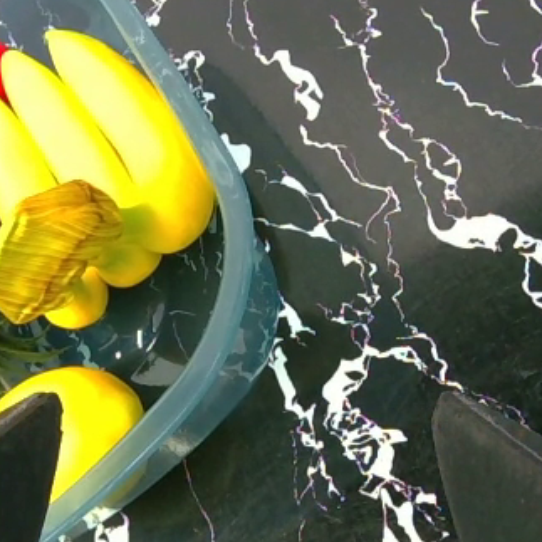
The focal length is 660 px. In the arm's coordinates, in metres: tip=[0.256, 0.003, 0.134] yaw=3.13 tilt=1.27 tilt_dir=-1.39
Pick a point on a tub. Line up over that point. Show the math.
Tub: at (230, 334)
Spot straight below the gripper: (428, 466)
Gap right in the image ≈ -0.036 m
Gap up in the image ≈ 0.038 m
Image right, in the arm's axes = (cos(yaw), sin(yaw)) = (cos(3.13), sin(3.13)) = (-1.000, 0.012)
Image up, in the arm's axes = (-sin(yaw), cos(yaw)) = (-0.012, -1.000)
Move = gap right × image right + gap up × image up = -0.036 × (-1.000, 0.012) + 0.038 × (-0.012, -1.000) = (0.036, -0.038) m
Target = tip + move = (0.256, 0.003) + (0.036, -0.038) = (0.292, -0.035) m
Distance to move = √(0.036² + (-0.038)²) = 0.052 m
Lined up before the move (within 0.02 m)? 0.052 ≥ 0.02, so no
